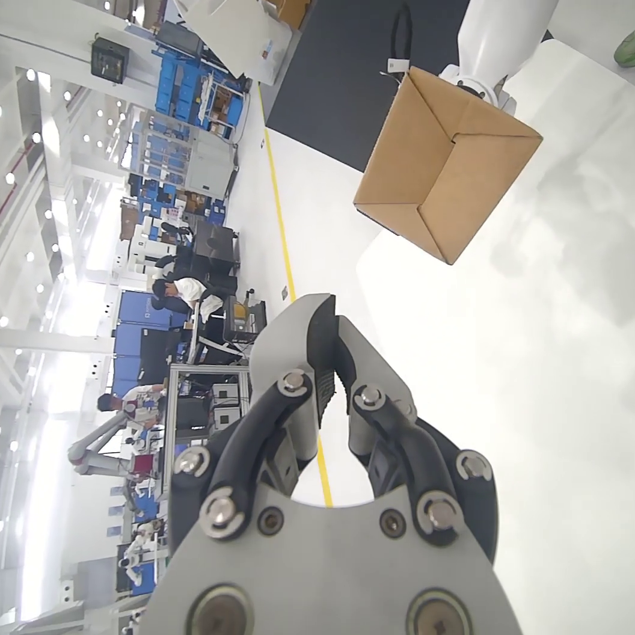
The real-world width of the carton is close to 8.2 centimetres.
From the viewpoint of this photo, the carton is 16.8 centimetres away.
